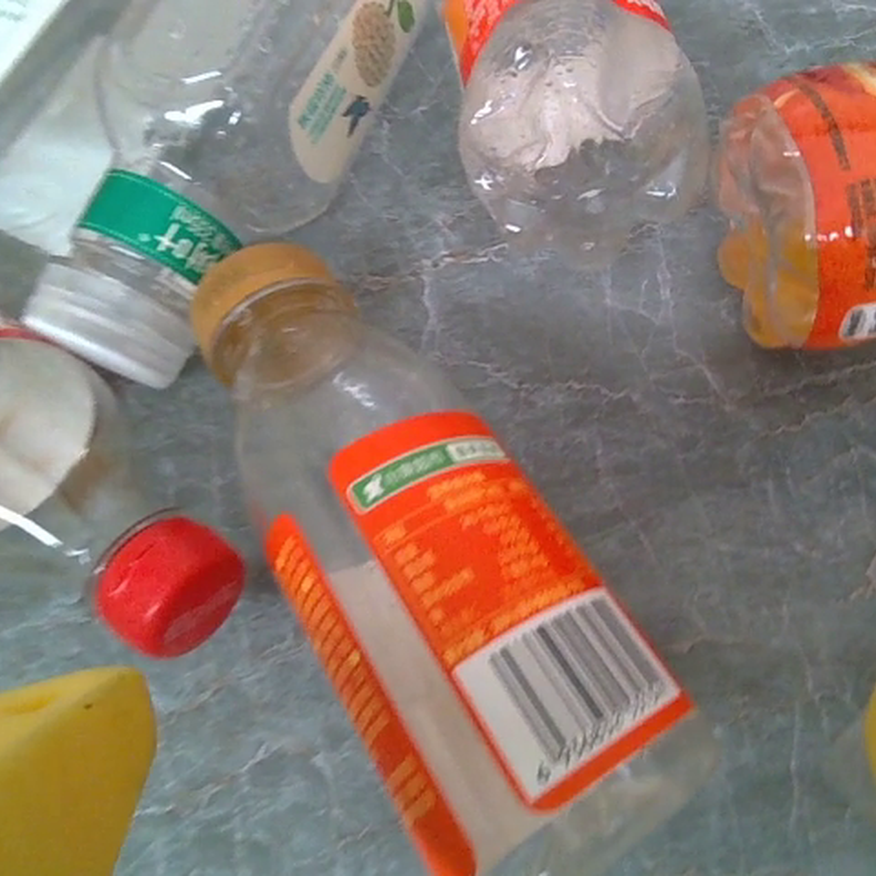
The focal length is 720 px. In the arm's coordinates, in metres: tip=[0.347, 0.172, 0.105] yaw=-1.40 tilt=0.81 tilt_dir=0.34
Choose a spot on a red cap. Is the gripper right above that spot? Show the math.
Red cap: pixel (168, 584)
Spot straight below the gripper: (536, 697)
Offset right in the image ≈ -0.082 m
Offset up in the image ≈ 0.022 m
Image right, in the arm's axes = (cos(yaw), sin(yaw)) = (cos(-1.40), sin(-1.40)) = (0.170, -0.985)
Image up, in the arm's axes = (-sin(yaw), cos(yaw)) = (0.985, 0.170)
Move = offset right × image right + offset up × image up = -0.082 × (0.170, -0.985) + 0.022 × (0.985, 0.170) = (0.008, 0.085) m
New position = tip + move = (0.347, 0.172) + (0.008, 0.085) = (0.355, 0.257) m
Length of the move = √(0.008² + 0.085²) = 0.085 m
Lined up (within 0.02 m)? 0.085 ≥ 0.02, so no
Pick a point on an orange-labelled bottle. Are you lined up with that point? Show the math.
Orange-labelled bottle: pixel (446, 657)
Spot straight below the gripper: (536, 697)
Offset right in the image ≈ -0.015 m
Offset up in the image ≈ 0.007 m
Image right, in the arm's axes = (cos(yaw), sin(yaw)) = (cos(-1.40), sin(-1.40)) = (0.170, -0.985)
Image up, in the arm's axes = (-sin(yaw), cos(yaw)) = (0.985, 0.170)
Move = offset right × image right + offset up × image up = -0.015 × (0.170, -0.985) + 0.007 × (0.985, 0.170) = (0.004, 0.016) m
New position = tip + move = (0.347, 0.172) + (0.004, 0.016) = (0.351, 0.188) m
Length of the move = √(0.004² + 0.016²) = 0.016 m
Lined up (within 0.02 m)? 0.016 < 0.02, so yes
